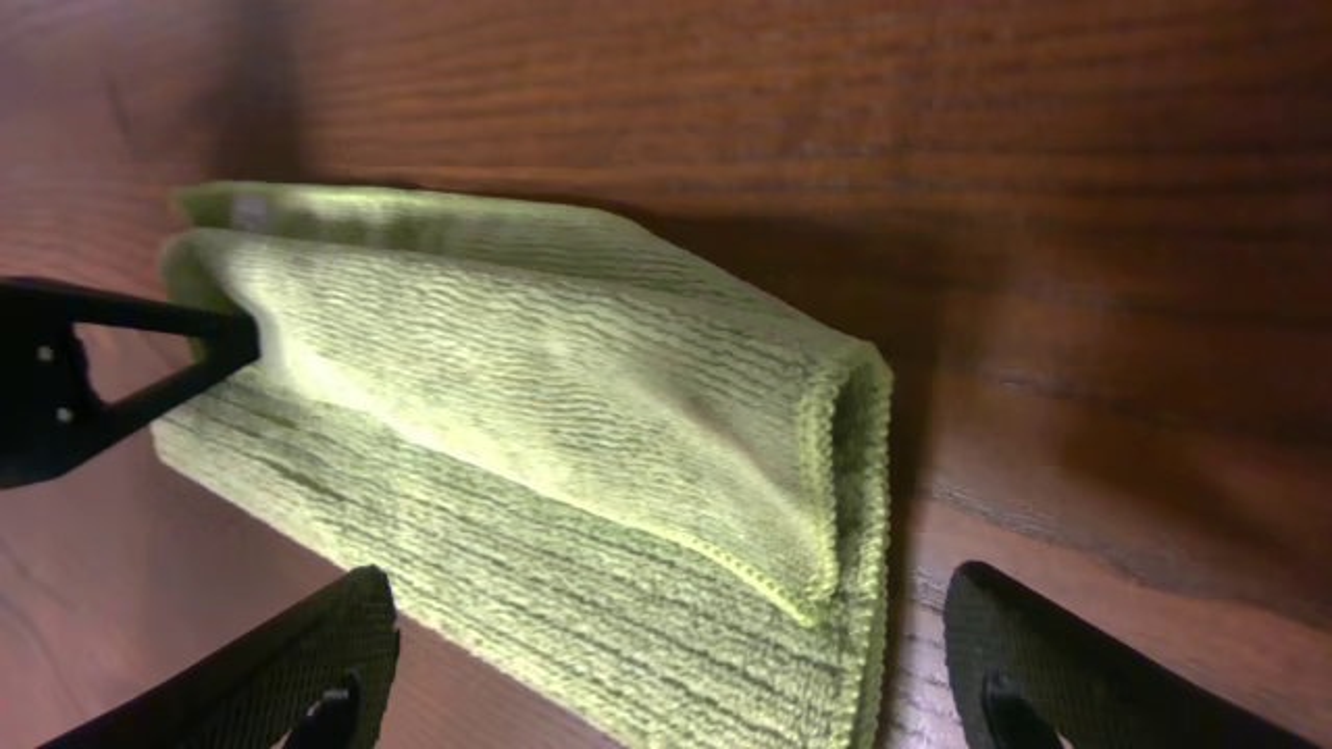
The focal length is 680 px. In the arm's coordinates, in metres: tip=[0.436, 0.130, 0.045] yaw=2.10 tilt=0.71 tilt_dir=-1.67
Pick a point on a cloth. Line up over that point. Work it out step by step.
Cloth: at (538, 419)
Where the gripper would land: (779, 552)
Offset right in the image ≈ -0.055 m
Offset up in the image ≈ 0.022 m
Image right, in the arm's axes = (cos(yaw), sin(yaw)) = (cos(2.10), sin(2.10)) = (-0.505, 0.863)
Image up, in the arm's axes = (-sin(yaw), cos(yaw)) = (-0.863, -0.505)
Move = offset right * image right + offset up * image up = -0.055 * (-0.505, 0.863) + 0.022 * (-0.863, -0.505) = (0.009, -0.059) m
Target = tip + move = (0.436, 0.130) + (0.009, -0.059) = (0.445, 0.071) m
Distance to move = sqrt(0.009^2 + (-0.059)^2) = 0.060 m
Already lined up (within 0.02 m)? 0.060 >= 0.02, so no
